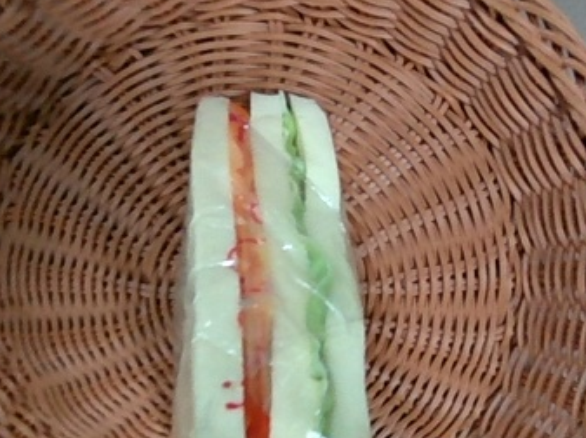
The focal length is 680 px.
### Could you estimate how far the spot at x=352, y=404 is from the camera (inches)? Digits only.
6.8

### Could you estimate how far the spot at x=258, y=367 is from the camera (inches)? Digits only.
6.8

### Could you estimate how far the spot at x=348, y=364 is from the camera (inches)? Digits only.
7.1

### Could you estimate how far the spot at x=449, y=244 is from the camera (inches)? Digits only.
10.4

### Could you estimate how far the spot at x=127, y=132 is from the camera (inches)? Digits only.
10.6

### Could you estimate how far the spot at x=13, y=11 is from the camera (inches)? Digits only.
9.2

